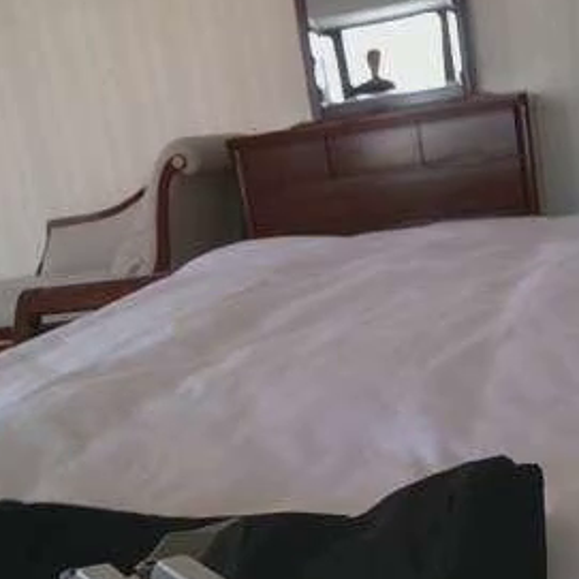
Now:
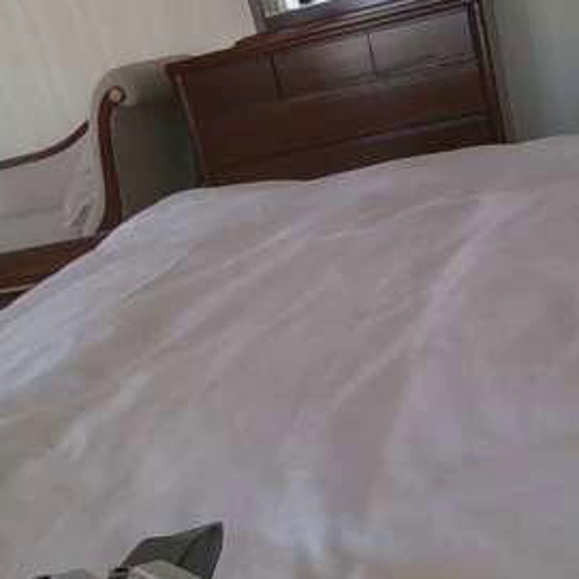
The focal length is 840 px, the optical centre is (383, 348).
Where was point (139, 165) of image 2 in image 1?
[190, 230]
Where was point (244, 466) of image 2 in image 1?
[354, 403]
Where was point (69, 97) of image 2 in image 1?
[129, 167]
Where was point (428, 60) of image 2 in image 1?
[473, 154]
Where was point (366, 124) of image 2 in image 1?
[410, 209]
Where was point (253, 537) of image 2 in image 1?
[370, 446]
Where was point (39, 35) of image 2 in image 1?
[108, 107]
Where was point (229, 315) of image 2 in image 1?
[317, 314]
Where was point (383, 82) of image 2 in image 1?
[429, 171]
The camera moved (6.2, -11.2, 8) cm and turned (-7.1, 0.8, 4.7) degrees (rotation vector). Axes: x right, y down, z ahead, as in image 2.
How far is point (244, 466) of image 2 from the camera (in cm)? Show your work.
In image 1: (354, 403)
Lens distortion: small
Without the rotation = (354, 403) rotated by (7.1, -0.8, -4.7) degrees = (343, 302)
Shift in y = 302 - 466 = -164 px
Pixels from centre = 302 - 348 = -46 px
Depth = (focal length * move down - pixels from centre * move ahead) / shift = (840 * (-11.2) - (-46) * 8) / (-164) = (-9408 - (-368)) / (-164) = -9040 / (-164) = 55.1 cm
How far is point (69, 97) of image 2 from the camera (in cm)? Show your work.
In image 1: (129, 167)
Lens distortion: small
Without the rotation = (129, 167) rotated by (7.1, -0.8, -4.7) degrees = (88, 77)
Shift in y = 77 - 97 = -20 px
Pixels from centre = 77 - 348 = -271 px
Depth = (focal length * move down - pixels from centre * move ahead) / shift = (840 * (-11.2) - (-271) * 8) / (-20) = (-9408 - (-2168)) / (-20) = -7240 / (-20) = 362.0 cm
